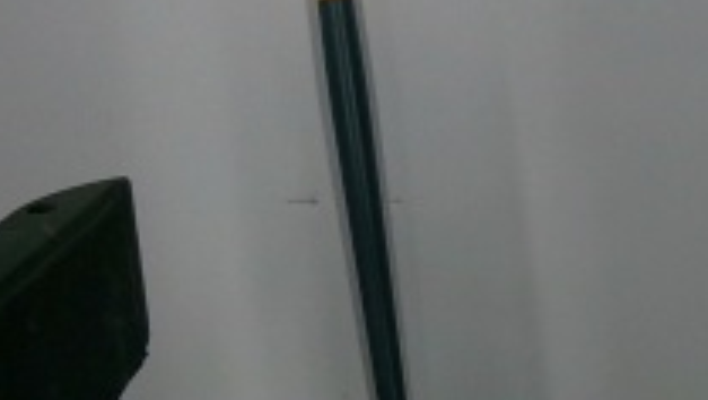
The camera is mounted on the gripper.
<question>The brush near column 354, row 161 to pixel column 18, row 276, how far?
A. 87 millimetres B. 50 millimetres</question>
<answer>A.</answer>
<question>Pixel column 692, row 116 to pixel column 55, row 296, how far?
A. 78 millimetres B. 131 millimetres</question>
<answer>B.</answer>
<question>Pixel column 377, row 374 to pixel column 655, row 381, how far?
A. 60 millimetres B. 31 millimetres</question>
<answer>A.</answer>
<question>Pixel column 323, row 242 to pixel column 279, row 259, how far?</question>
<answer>10 millimetres.</answer>
